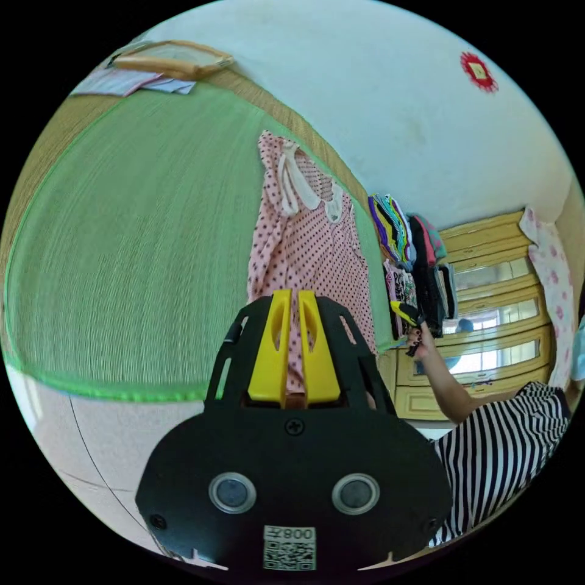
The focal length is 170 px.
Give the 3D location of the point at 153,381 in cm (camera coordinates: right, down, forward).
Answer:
(-17.0, 10.1, 14.8)

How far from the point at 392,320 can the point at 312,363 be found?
0.992m

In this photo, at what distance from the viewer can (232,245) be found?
0.267 m

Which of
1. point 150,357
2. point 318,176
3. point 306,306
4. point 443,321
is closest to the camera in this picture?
point 306,306

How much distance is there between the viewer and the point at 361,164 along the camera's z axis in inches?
33.55

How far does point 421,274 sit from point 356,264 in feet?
3.206

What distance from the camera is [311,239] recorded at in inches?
17.09

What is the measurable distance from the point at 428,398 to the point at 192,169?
2.252 meters

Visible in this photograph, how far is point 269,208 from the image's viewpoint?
322 mm

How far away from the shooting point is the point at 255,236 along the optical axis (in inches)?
11.64

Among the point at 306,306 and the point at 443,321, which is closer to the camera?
the point at 306,306

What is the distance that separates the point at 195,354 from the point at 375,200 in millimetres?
1303

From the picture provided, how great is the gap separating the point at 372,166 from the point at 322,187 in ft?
2.269

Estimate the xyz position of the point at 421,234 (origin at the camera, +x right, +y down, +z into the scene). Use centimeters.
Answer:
(108.4, -53.2, 117.2)

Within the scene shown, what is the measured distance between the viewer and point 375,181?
3.192 ft

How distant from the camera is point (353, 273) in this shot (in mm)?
579

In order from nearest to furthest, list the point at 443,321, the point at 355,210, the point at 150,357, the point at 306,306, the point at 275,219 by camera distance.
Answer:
1. the point at 306,306
2. the point at 150,357
3. the point at 275,219
4. the point at 355,210
5. the point at 443,321

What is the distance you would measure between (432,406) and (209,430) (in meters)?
2.150

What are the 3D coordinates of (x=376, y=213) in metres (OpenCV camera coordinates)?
(0.546, -0.563, 1.001)

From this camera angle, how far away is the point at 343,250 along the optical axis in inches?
21.90

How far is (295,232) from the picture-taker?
0.389 meters

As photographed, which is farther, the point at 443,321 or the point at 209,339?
the point at 443,321

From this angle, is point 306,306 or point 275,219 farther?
point 275,219
